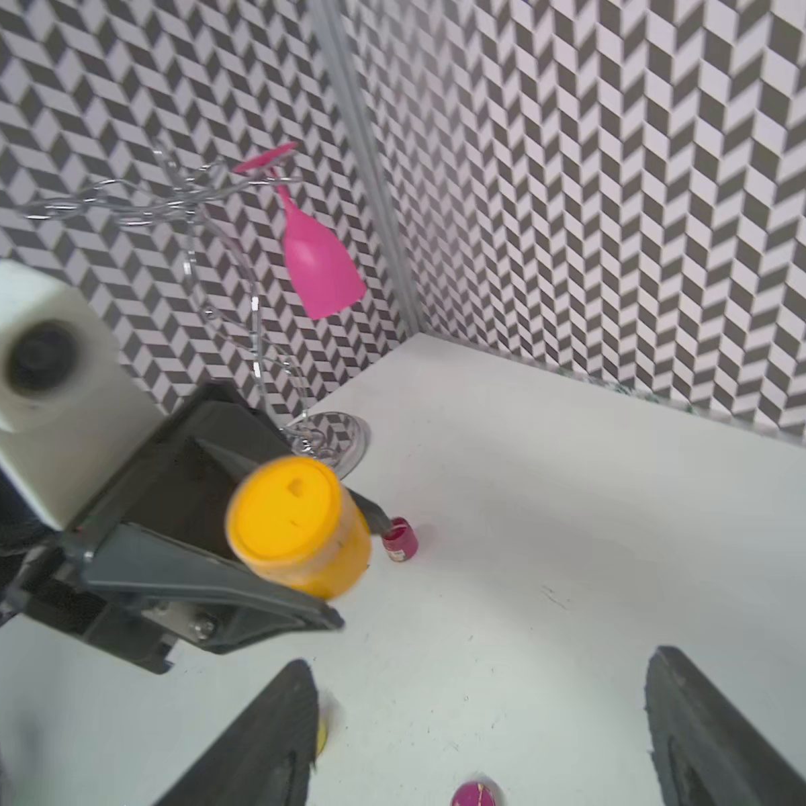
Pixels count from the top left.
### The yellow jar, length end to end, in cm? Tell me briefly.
I'd put the yellow jar at 4.5 centimetres.

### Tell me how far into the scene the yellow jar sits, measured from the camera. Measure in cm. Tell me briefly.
Close to 12.6 centimetres.

